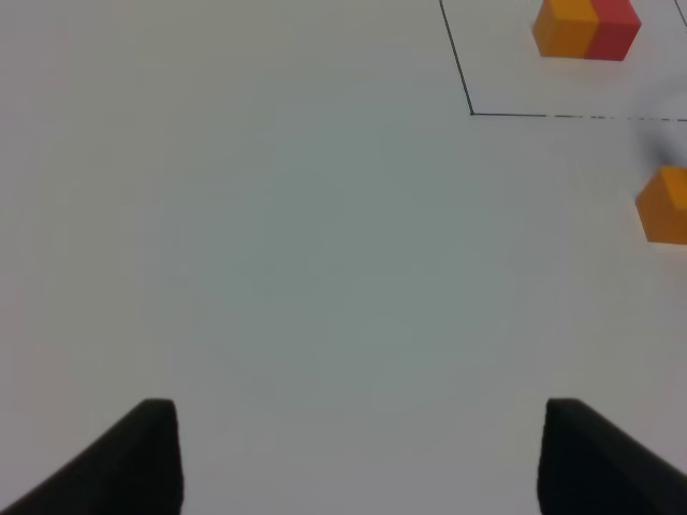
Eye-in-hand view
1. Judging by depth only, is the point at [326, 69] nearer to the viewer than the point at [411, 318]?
No
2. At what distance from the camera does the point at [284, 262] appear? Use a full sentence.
The depth of the point at [284, 262] is 41.9cm.
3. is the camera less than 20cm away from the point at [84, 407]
No
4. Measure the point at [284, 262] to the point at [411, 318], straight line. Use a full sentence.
The vector from the point at [284, 262] to the point at [411, 318] has a length of 8.9cm.
